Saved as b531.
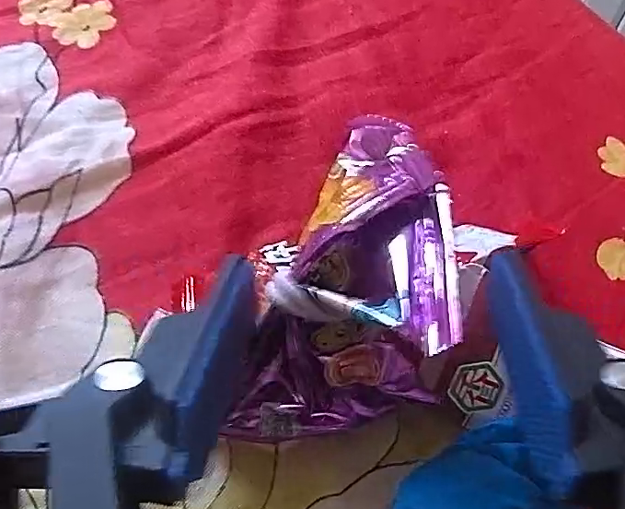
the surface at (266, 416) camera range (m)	0.12
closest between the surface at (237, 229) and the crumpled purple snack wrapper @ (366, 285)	crumpled purple snack wrapper @ (366, 285)
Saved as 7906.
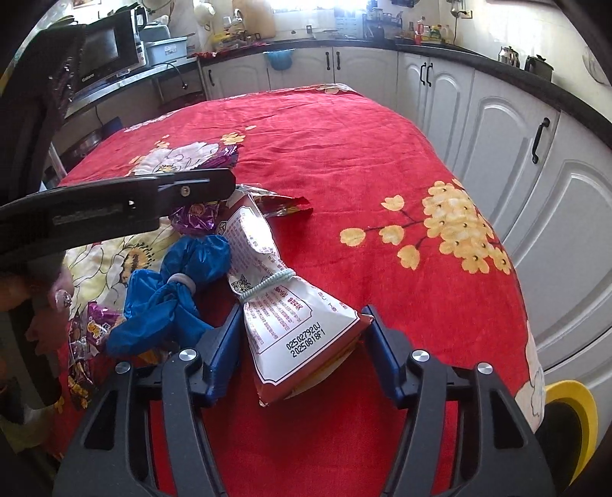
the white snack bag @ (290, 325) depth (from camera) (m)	0.09
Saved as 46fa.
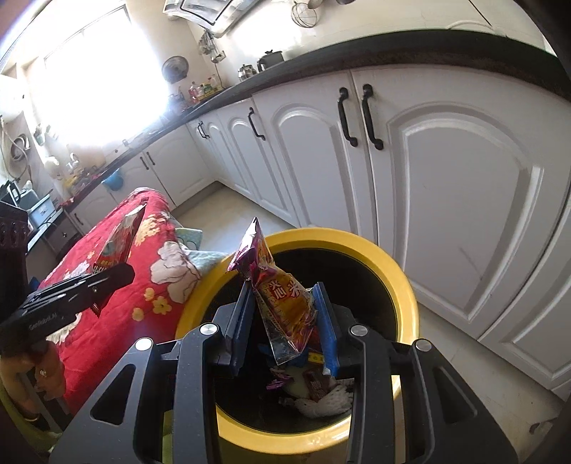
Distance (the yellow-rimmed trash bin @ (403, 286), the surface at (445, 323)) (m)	0.50
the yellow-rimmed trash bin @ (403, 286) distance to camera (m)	0.19
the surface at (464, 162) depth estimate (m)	0.23
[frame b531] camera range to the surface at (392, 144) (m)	0.13
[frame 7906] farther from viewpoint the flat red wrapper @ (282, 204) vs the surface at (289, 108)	surface at (289, 108)
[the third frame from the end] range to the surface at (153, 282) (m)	0.15
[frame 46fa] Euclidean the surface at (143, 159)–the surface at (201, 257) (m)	1.63
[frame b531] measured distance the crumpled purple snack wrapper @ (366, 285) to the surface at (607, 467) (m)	0.06
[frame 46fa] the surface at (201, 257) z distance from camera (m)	0.29
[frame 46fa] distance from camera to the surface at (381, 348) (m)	0.07
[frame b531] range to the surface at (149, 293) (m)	0.15
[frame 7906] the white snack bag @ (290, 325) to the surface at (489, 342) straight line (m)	0.11
